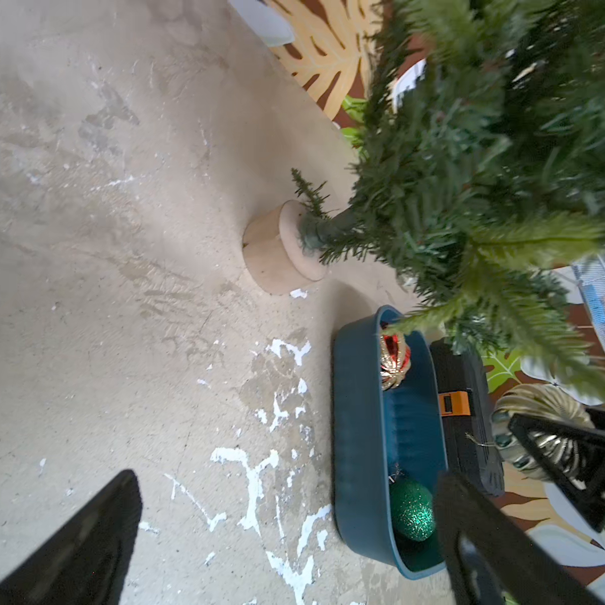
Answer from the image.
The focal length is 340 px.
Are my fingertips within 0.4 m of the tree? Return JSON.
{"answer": true}
